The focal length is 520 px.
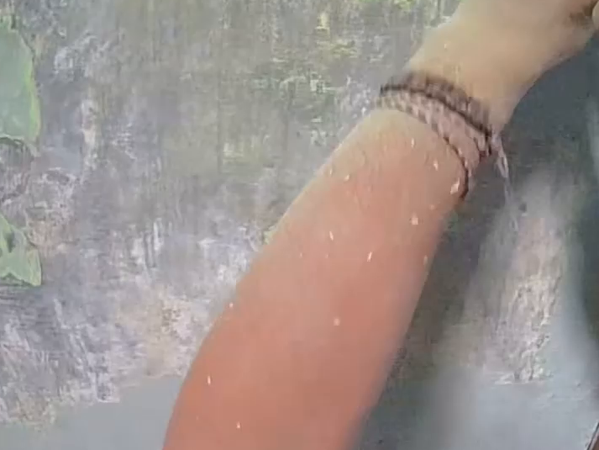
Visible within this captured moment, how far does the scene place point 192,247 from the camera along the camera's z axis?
13.86 inches

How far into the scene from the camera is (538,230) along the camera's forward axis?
1.140 ft

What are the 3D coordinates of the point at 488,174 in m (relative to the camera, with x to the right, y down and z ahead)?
(0.126, -0.037, 0.335)

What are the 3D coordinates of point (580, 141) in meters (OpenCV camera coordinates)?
(0.190, -0.065, 0.322)

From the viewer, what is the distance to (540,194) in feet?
1.11

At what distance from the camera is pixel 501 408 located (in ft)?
1.35

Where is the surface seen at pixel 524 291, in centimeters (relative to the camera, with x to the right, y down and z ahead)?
(17.1, 4.9, 36.7)

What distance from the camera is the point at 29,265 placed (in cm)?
34.9

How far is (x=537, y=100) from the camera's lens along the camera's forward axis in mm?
318

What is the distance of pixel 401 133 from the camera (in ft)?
0.66

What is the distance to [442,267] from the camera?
1.186 feet

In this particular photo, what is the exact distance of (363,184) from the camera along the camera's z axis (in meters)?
0.20
